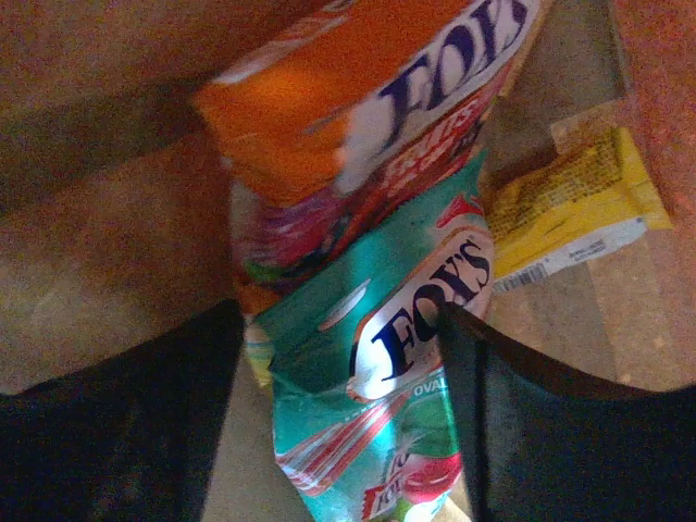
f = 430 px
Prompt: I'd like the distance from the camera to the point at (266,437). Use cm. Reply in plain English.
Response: The depth of the point at (266,437) is 18 centimeters.

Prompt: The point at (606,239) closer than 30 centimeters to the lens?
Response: yes

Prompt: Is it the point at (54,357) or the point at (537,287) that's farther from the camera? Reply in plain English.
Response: Ranking the point at (54,357) and the point at (537,287) by depth, the farther comes out as the point at (537,287).

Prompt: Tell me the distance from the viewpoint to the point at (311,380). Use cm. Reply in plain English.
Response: In camera coordinates, the point at (311,380) has a depth of 13 centimeters.

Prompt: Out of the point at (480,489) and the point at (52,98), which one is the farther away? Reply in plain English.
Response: Of the point at (480,489) and the point at (52,98), the camera is farther from the point at (52,98).

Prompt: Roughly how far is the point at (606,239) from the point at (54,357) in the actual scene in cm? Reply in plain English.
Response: Going straight from the point at (606,239) to the point at (54,357) covers 22 centimeters.

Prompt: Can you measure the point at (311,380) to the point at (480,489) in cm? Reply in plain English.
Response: The Euclidean distance from the point at (311,380) to the point at (480,489) measures 6 centimeters.

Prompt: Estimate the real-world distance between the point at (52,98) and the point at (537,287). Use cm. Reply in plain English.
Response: The distance from the point at (52,98) to the point at (537,287) is 22 centimeters.

